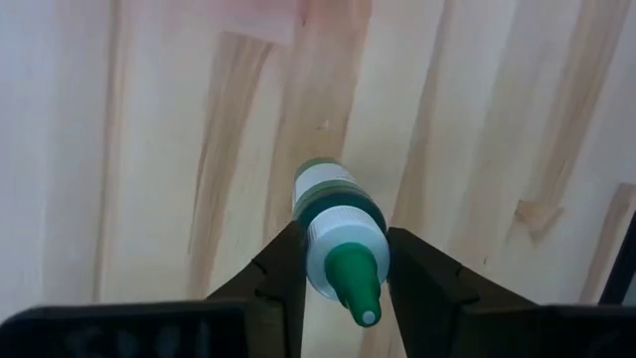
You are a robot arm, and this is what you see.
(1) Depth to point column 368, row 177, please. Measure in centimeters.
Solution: Estimated at 21.4 centimeters.
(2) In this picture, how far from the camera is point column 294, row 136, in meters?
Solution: Roughly 0.203 meters from the viewpoint.
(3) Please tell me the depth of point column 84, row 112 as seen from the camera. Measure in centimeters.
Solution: Roughly 18.7 centimeters from the viewpoint.
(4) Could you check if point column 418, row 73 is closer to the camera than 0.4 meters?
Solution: yep
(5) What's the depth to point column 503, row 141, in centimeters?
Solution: I'd say 22.0 centimeters.
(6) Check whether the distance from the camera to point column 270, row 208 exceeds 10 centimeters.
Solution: yep
